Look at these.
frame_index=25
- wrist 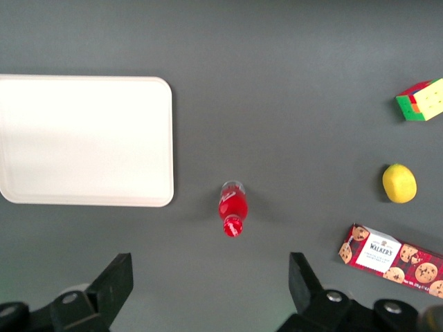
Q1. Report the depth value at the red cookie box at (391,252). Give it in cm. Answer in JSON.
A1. {"answer_cm": 56.0}

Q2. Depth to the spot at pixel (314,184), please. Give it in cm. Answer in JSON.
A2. {"answer_cm": 57.4}

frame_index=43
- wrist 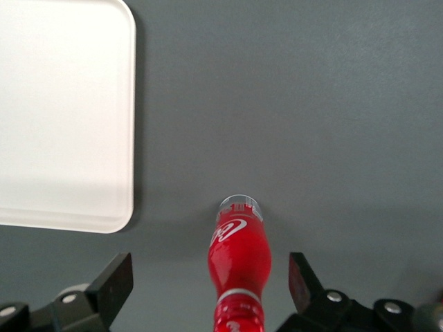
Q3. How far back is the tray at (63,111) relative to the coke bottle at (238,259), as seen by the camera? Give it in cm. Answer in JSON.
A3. {"answer_cm": 12.6}

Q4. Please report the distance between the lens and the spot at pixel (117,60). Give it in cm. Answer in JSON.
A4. {"answer_cm": 29.7}

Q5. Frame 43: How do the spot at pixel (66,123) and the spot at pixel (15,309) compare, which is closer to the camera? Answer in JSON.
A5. {"answer": "spot at pixel (15,309)"}

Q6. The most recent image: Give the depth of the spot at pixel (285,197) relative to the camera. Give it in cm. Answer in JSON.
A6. {"answer_cm": 31.8}

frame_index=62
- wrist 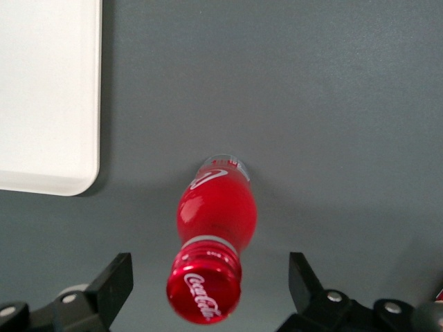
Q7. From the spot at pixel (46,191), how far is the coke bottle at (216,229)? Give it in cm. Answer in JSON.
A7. {"answer_cm": 23.5}

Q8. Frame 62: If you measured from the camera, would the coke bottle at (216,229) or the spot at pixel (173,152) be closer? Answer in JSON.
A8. {"answer": "coke bottle at (216,229)"}

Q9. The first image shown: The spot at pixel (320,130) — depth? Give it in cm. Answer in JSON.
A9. {"answer_cm": 55.2}

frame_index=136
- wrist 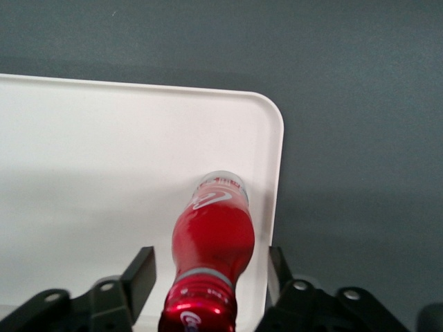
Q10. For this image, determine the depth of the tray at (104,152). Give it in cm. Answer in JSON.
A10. {"answer_cm": 27.2}

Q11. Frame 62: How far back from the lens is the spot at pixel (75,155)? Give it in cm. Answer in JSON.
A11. {"answer_cm": 27.4}

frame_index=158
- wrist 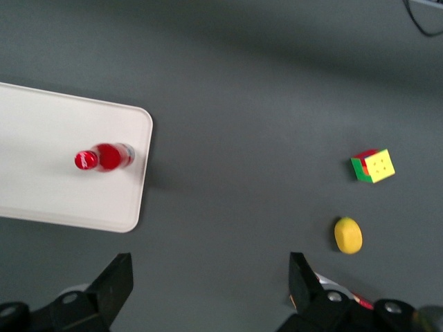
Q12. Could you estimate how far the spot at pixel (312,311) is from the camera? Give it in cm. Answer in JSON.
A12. {"answer_cm": 8.7}

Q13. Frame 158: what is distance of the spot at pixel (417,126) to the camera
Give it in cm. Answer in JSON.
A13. {"answer_cm": 63.4}

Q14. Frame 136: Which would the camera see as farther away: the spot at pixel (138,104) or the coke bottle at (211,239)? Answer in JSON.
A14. {"answer": "spot at pixel (138,104)"}

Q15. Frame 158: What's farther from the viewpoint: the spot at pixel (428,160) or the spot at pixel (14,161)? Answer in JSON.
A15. {"answer": "spot at pixel (428,160)"}

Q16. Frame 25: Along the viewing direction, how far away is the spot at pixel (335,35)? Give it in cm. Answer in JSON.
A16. {"answer_cm": 51.6}

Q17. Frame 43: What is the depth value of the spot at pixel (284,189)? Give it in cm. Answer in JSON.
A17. {"answer_cm": 31.6}

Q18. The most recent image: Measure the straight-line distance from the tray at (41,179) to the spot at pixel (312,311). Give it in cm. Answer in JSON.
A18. {"answer_cm": 62.4}

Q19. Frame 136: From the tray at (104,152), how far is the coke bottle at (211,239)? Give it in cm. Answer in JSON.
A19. {"answer_cm": 18.5}

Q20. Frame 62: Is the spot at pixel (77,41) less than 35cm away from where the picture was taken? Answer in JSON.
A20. {"answer": true}

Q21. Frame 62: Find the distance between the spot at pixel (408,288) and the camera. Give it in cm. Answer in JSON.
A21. {"answer_cm": 29.9}

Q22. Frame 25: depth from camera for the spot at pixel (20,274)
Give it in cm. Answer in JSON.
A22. {"answer_cm": 62.1}

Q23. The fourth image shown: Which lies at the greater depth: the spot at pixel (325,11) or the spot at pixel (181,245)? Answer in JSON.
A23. {"answer": "spot at pixel (325,11)"}

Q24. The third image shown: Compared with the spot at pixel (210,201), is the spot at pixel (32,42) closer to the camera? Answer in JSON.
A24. {"answer": false}

